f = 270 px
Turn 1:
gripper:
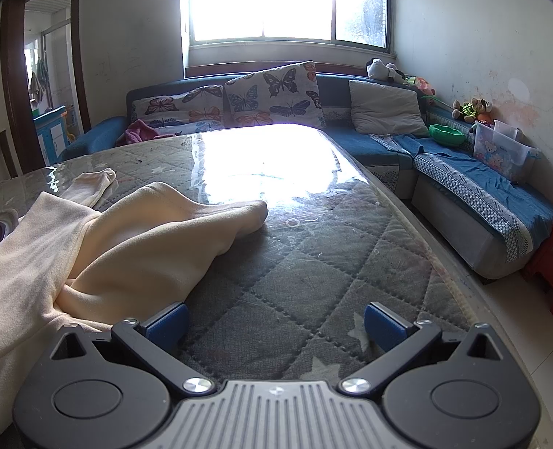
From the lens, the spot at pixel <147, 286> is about 5.7 inches away.
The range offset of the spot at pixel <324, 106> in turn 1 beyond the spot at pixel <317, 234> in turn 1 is 60.4 inches.
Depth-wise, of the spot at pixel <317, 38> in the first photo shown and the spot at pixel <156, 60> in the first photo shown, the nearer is the spot at pixel <156, 60> in the first photo shown.
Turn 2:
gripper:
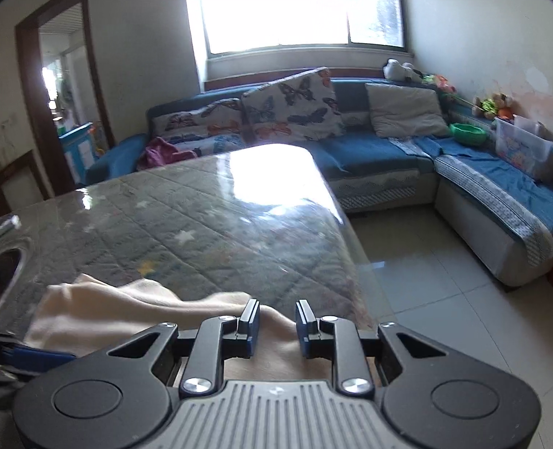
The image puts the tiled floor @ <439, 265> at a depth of 41.5 inches.
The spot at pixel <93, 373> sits 1.9 inches from the camera.
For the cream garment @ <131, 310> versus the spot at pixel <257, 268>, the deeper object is the spot at pixel <257, 268>.
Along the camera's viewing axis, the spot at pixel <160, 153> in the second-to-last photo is 15.5 inches out.
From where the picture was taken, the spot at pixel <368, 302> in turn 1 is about 6.2 inches away.
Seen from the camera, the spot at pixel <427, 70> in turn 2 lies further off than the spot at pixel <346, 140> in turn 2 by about 17.1 inches.
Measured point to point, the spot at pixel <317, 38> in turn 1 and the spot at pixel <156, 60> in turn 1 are 62.8 inches apart.
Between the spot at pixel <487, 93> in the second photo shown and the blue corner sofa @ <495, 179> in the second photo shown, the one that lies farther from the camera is the spot at pixel <487, 93> in the second photo shown.
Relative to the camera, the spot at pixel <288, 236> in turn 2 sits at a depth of 10.5 inches.
